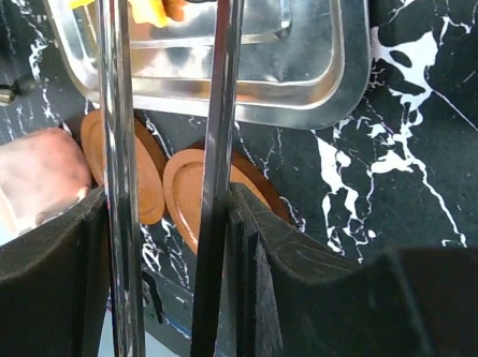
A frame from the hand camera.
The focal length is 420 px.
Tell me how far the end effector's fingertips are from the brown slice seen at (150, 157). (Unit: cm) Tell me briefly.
Approximately 17.1 cm.
